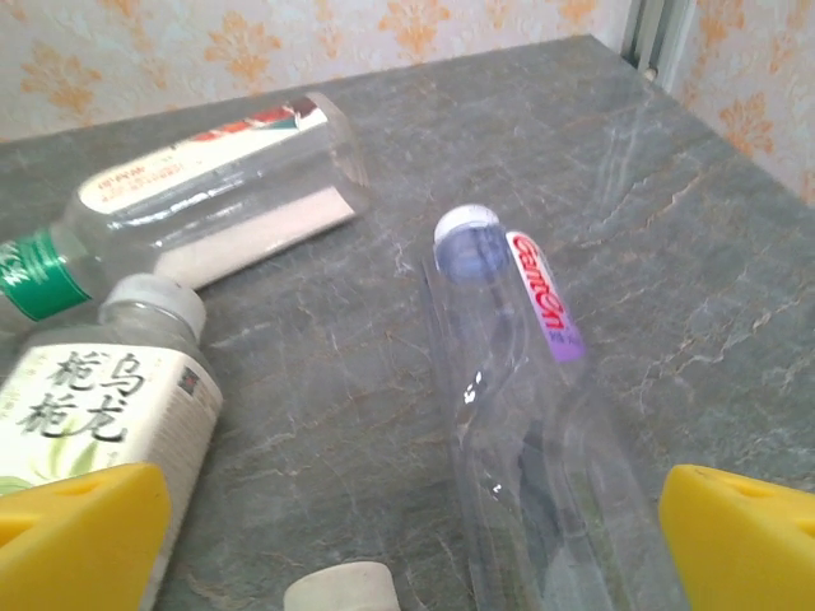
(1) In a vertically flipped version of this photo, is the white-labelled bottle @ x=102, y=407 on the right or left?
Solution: left
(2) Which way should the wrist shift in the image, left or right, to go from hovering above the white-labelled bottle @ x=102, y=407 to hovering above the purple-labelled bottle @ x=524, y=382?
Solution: right
